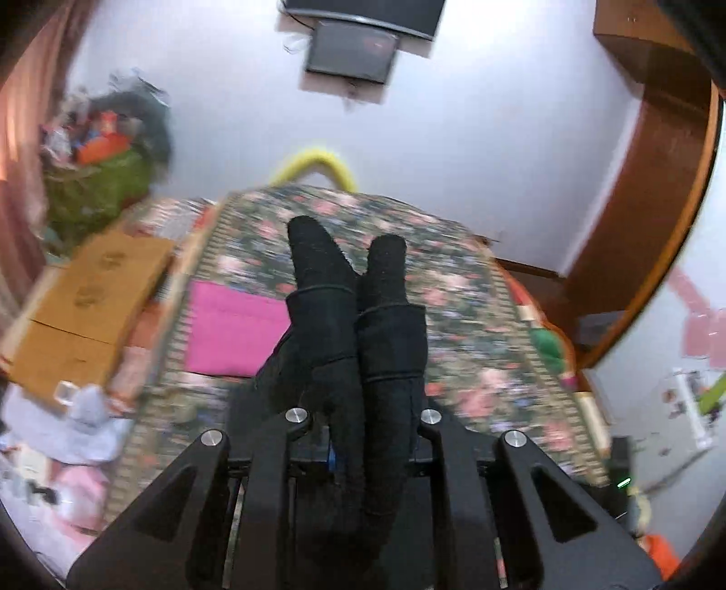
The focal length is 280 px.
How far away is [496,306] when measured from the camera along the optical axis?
1.929 ft

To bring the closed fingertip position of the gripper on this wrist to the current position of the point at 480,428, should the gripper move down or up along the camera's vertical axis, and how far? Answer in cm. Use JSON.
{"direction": "down", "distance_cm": 16.6}

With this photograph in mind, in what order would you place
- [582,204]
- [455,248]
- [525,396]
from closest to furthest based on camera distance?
[525,396] → [455,248] → [582,204]

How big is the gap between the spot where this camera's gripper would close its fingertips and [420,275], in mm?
538

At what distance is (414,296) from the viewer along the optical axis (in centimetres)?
59.4

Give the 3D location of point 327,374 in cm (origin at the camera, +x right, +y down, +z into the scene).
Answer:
(-1.2, 2.6, 8.7)

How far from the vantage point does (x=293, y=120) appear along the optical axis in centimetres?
117.7

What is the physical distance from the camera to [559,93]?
3.515ft

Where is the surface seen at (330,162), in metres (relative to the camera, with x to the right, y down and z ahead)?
(-0.177, -0.681, 1.342)

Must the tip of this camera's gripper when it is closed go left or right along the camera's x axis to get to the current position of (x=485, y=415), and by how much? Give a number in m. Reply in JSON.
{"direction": "right", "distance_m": 0.187}

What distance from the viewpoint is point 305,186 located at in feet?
2.524

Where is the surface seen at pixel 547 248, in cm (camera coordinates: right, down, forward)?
(149.9, -36.0, 190.9)

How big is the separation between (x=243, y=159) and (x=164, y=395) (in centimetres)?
134.0

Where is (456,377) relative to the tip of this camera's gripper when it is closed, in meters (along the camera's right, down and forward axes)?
(0.145, 0.100, 0.279)

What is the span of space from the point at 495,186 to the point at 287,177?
1.248m

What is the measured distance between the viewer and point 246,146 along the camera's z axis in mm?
1225

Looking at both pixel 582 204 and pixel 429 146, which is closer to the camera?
pixel 429 146

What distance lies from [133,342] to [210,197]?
4.073ft

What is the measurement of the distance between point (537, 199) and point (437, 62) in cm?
115.0

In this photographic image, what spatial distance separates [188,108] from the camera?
1.001 m

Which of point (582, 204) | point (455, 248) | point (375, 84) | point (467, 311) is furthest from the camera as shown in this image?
point (582, 204)

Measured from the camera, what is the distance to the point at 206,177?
128.8 cm

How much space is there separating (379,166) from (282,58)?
799 mm

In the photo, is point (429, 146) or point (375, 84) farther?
point (429, 146)

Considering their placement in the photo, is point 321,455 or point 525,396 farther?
point 525,396

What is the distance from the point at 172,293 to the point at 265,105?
3.730ft

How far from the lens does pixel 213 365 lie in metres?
0.376
